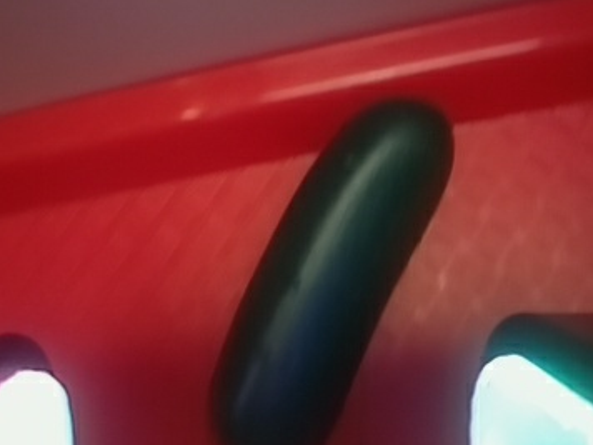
(1) What depth does the camera see the spot at (378, 0) at? Roughly is fine. Use a full sentence.
Solution: The estimated depth of the spot at (378, 0) from the camera is 11 cm.
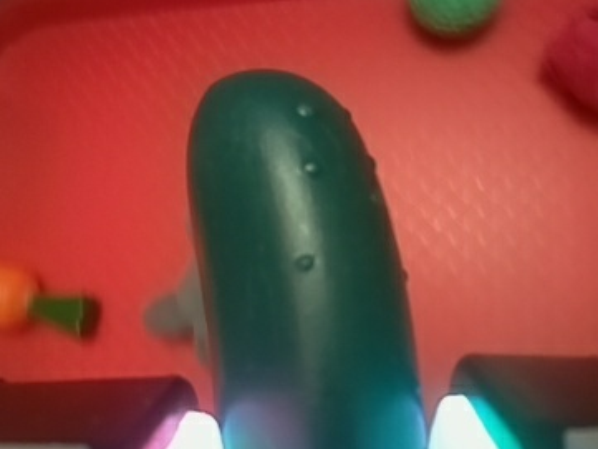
(2) What depth does the camera see the spot at (43, 47) at? Roughly is fine. Use a full sentence.
Solution: The estimated depth of the spot at (43, 47) from the camera is 28 cm.
